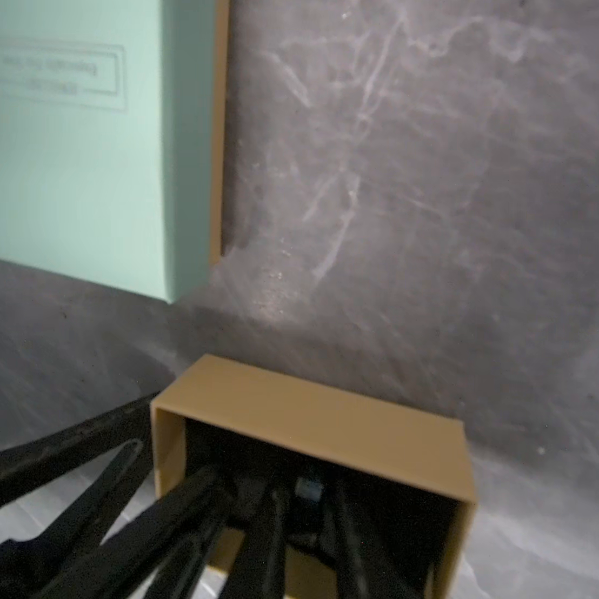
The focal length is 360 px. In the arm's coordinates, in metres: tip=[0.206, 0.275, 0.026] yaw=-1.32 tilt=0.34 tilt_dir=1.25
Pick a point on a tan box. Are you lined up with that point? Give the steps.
Tan box: pixel (315, 426)
Where the gripper would land: (305, 491)
Offset right in the picture ≈ 0.003 m
Offset up in the picture ≈ 0.021 m
Picture right, in the arm's axes = (cos(yaw), sin(yaw)) = (cos(-1.32), sin(-1.32)) = (0.248, -0.969)
Picture up, in the arm's axes = (-sin(yaw), cos(yaw)) = (0.969, 0.248)
Move = offset right × picture right + offset up × picture up = 0.003 × (0.248, -0.969) + 0.021 × (0.969, 0.248) = (0.021, 0.002) m
New position = tip + move = (0.206, 0.275) + (0.021, 0.002) = (0.227, 0.277) m
Distance to move = √(0.021² + 0.002²) = 0.021 m
Lined up (within 0.02 m)? 0.021 ≥ 0.02, so no
